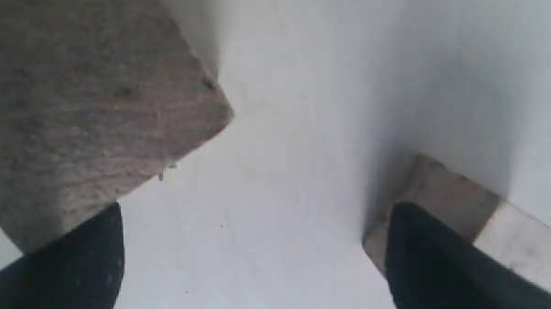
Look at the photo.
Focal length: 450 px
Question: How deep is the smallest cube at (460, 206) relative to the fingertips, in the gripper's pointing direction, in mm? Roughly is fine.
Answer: Close to 7 mm.

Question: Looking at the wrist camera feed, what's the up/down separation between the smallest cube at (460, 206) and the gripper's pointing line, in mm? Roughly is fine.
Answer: 2 mm up relative to the gripper axis.

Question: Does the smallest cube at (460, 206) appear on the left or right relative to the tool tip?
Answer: Right, judging by the image.

